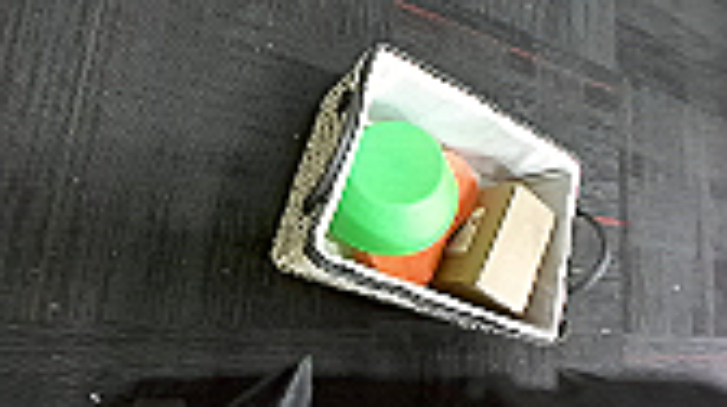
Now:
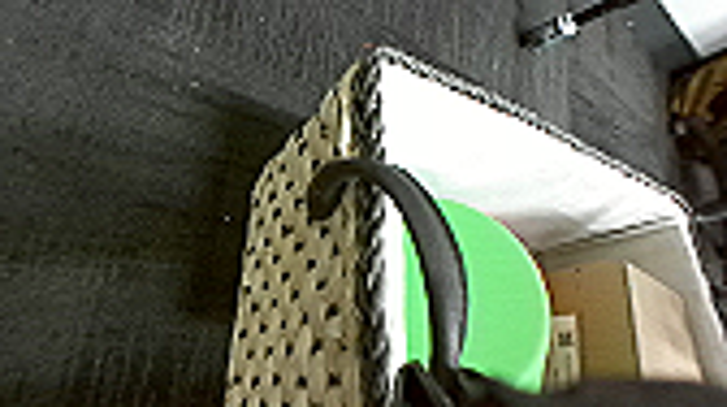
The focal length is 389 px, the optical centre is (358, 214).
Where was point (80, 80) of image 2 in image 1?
[201, 48]
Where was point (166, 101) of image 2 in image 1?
[252, 59]
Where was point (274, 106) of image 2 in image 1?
[326, 57]
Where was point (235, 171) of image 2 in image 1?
[300, 104]
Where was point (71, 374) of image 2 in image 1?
[209, 227]
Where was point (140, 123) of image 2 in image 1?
[237, 74]
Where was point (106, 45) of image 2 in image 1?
[214, 25]
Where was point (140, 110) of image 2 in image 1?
[237, 65]
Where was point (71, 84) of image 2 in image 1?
[196, 51]
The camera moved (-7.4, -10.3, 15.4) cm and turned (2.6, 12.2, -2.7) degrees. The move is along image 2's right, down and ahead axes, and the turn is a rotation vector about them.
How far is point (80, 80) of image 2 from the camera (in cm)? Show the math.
Match in image 1: (201, 48)
Lens distortion: small
With the camera's turn undone = (201, 48) rotated by (-2.6, -12.2, 2.7) degrees = (107, 41)
Disparity in y = 41 - 80 = -39 px
Pixels from centre = 41 - 214 = -173 px
Depth = (focal length · move down - pixels from centre · move ahead) / disparity = (389 · (-10.3) - (-173) · 15.4) / (-39) = (-4006.7 - (-2664.2)) / (-39) = -1342.5 / (-39) = 34.4 cm
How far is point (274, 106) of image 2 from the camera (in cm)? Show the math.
Match in image 1: (326, 57)
Lens distortion: small
With the camera's turn undone = (326, 57) rotated by (-2.6, -12.2, 2.7) degrees = (249, 68)
Disparity in y = 68 - 106 = -38 px
Pixels from centre = 68 - 214 = -146 px
Depth = (focal length · move down - pixels from centre · move ahead) / disparity = (389 · (-10.3) - (-146) · 15.4) / (-38) = (-4006.7 - (-2248.4)) / (-38) = -1758.3 / (-38) = 46.3 cm
